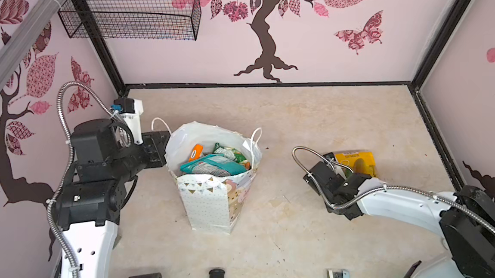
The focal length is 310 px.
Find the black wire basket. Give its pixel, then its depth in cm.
(106, 13), 122.8 cm
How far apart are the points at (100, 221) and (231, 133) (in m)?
0.387
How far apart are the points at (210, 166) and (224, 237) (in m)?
0.220
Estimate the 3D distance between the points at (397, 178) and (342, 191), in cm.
42.1
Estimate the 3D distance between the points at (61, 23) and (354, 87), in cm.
101.0
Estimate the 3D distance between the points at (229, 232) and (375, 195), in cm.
44.0
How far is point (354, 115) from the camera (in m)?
1.138
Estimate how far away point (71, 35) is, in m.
0.881
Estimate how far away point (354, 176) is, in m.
0.673
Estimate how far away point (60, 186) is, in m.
0.489
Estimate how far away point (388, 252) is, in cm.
84.3
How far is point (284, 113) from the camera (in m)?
1.148
